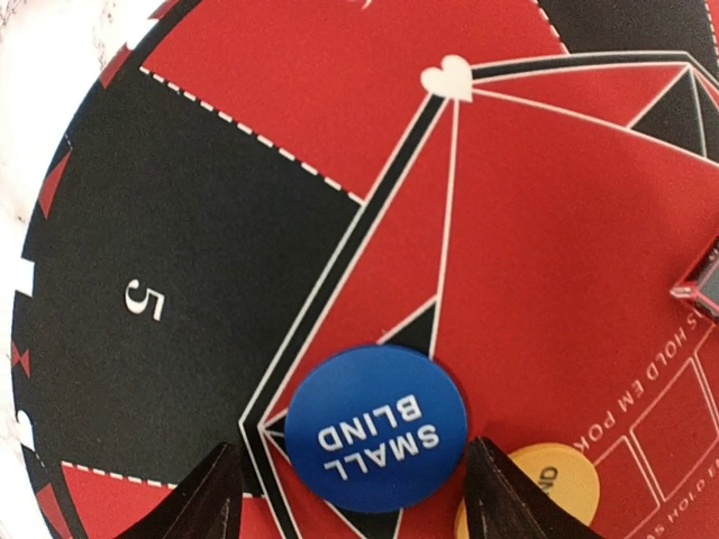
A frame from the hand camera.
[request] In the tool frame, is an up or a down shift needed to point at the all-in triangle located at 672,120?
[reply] up
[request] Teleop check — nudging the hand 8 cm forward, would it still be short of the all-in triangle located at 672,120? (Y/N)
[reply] N
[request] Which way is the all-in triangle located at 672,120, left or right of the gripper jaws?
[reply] right
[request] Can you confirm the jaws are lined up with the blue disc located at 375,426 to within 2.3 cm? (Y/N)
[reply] Y
